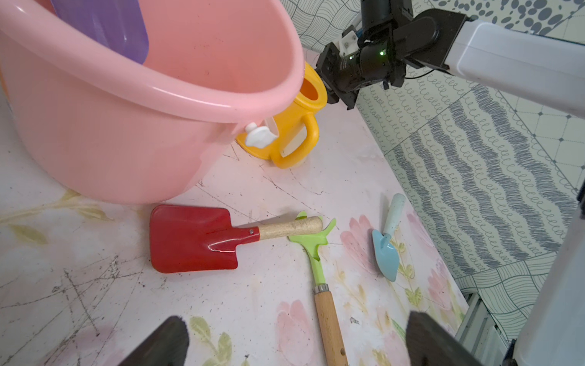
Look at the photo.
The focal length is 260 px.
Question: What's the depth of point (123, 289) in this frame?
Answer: approx. 0.227 m

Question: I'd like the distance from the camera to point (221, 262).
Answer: approx. 0.283 m

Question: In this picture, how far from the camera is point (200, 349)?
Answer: approx. 0.238 m

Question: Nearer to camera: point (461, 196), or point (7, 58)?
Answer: point (7, 58)

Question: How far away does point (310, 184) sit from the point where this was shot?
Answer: approx. 0.442 m

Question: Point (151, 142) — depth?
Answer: approx. 0.164 m

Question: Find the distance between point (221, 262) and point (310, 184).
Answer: approx. 0.208 m

